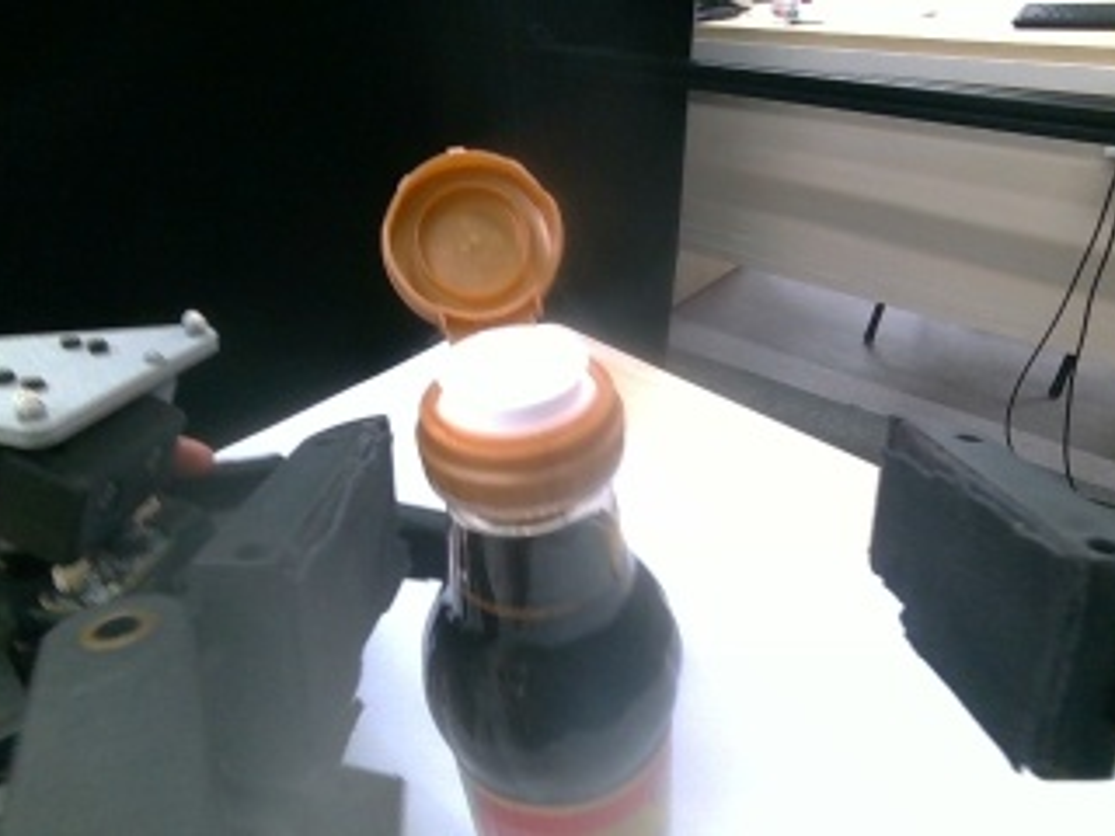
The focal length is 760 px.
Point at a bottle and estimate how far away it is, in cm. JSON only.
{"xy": [548, 639], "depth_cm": 15.4}
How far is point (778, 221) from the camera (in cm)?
158.4
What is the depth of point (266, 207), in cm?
97.0
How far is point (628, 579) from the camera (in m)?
0.165
